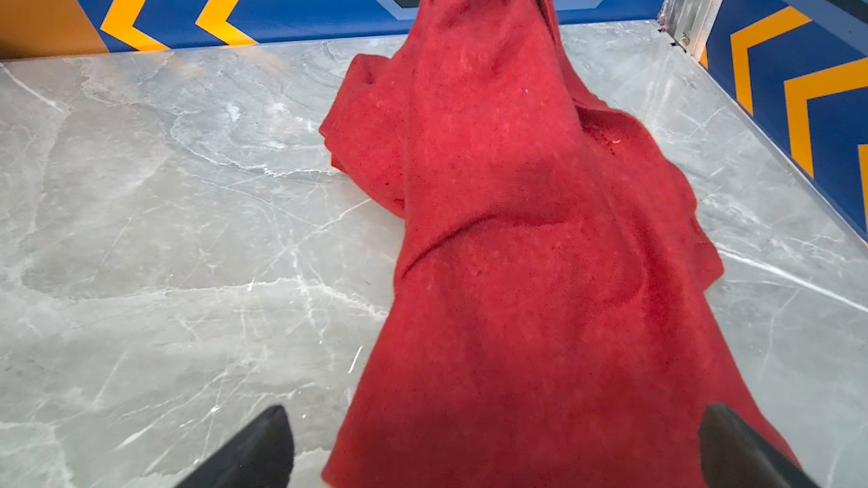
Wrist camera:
Does the cloth seen at column 532, row 279 appear on the left or right relative to the tool tip? -> Right
What's the distance to the cloth seen at column 532, row 279 from the camera position? -> 14.2 cm
